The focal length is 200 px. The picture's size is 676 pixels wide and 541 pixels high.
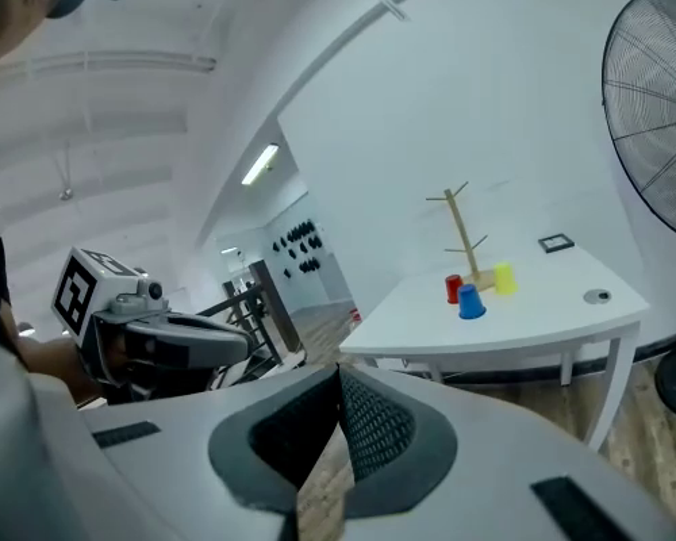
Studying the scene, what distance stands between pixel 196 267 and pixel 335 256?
3.724m

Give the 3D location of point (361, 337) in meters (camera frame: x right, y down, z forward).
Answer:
(0.079, 0.224, 0.659)

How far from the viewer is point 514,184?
25.25 inches

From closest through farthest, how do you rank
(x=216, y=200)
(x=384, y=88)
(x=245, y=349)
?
(x=245, y=349)
(x=384, y=88)
(x=216, y=200)

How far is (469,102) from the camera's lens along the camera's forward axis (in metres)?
0.617

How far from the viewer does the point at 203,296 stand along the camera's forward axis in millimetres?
3916

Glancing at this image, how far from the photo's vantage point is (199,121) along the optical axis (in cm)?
186.5

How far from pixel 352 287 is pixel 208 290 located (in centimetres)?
362.9

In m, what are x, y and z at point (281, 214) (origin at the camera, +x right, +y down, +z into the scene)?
(-1.241, -1.236, 4.320)

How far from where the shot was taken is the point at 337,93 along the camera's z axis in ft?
3.086

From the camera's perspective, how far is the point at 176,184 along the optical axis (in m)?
2.973

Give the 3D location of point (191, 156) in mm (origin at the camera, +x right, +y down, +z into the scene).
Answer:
(-2041, -1573, 2249)

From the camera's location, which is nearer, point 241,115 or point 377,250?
point 377,250

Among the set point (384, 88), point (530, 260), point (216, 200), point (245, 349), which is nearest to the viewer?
point (245, 349)

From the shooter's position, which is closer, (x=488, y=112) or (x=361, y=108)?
(x=488, y=112)

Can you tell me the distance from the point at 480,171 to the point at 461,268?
441 mm

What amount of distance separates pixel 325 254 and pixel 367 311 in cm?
277.6

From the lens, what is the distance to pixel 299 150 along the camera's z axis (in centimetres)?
124.2

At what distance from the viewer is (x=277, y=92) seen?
109.3 centimetres

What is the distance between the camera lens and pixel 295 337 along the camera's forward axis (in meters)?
2.364

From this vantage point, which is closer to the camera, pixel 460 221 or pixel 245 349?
pixel 245 349

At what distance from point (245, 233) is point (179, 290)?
2008 millimetres

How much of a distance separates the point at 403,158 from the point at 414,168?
0.072m
